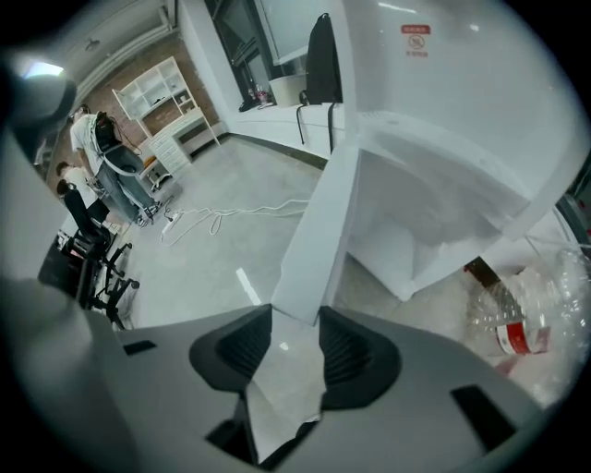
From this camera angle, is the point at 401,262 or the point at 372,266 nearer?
the point at 401,262

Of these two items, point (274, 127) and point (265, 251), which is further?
point (274, 127)

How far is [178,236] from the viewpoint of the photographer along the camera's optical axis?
33.76 inches

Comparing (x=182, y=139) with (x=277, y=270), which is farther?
(x=182, y=139)

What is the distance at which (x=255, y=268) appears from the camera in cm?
58.6

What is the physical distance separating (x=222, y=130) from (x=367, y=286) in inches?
134.80

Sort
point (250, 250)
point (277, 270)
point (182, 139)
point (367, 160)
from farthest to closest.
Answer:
point (182, 139), point (250, 250), point (277, 270), point (367, 160)

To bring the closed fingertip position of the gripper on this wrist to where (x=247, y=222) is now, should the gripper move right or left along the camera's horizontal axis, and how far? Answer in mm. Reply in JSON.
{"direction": "left", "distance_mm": 280}

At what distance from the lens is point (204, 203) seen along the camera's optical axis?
3.283ft

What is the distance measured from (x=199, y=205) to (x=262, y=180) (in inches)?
22.93

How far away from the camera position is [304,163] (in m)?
0.961

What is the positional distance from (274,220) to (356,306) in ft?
1.768

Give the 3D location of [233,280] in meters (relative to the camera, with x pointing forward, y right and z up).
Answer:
(0.577, -0.291, -0.191)

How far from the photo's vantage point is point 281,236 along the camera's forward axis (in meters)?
0.649

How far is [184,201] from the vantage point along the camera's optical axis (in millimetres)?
1149

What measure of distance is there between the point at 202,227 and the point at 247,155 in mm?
968

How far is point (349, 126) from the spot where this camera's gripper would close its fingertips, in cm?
26.4

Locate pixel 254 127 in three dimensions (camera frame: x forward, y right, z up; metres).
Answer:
(1.241, -0.472, 1.193)

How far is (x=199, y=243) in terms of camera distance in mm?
757

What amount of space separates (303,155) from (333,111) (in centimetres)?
44.7

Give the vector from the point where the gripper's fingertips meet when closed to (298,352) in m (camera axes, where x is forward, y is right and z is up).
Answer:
(0.264, 0.009, -0.313)

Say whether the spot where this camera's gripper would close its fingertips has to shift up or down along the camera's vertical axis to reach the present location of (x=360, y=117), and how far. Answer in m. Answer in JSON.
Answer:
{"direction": "up", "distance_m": 0.232}

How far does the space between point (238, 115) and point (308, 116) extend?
1358 mm

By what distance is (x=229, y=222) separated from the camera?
0.790 m

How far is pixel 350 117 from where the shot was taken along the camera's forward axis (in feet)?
0.561

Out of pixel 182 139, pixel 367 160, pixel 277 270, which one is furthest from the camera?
pixel 182 139

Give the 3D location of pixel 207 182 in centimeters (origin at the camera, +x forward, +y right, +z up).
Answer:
(122.8, -93.2, 57.2)
